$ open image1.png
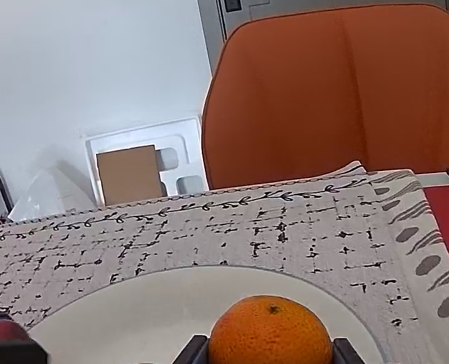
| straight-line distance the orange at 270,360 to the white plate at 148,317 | 15.5 centimetres. |
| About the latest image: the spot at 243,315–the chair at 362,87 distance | 61.7 centimetres. |
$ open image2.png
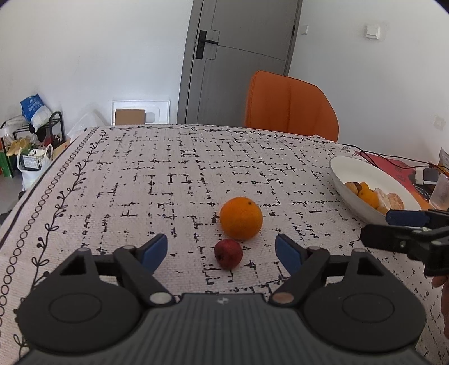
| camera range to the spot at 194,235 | 18.7 centimetres. |
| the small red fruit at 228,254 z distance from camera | 15.9 centimetres. |
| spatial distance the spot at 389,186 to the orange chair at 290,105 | 57.2 centimetres. |
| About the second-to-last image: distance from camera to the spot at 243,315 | 11.5 centimetres. |
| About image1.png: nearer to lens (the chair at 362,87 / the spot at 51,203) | The chair at 362,87. |
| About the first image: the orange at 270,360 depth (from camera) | 10.6 centimetres. |
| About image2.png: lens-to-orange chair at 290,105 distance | 78.1 centimetres. |
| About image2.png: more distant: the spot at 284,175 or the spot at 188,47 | The spot at 188,47. |
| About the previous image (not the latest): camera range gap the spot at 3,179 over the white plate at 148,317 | 161.2 centimetres. |
